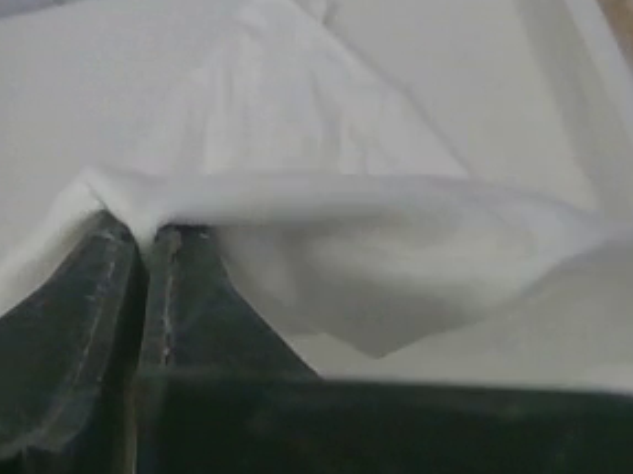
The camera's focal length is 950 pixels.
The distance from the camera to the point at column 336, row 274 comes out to 16.7 cm.
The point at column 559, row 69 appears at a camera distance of 61.4 cm.
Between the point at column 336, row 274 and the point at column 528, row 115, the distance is 46.2 cm.
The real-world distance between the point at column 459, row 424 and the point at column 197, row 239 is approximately 9.3 cm.
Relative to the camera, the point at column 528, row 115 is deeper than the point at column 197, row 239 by 47.9 cm.
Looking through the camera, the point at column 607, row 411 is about 3.7 cm away.
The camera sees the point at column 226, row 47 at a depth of 66.7 cm.
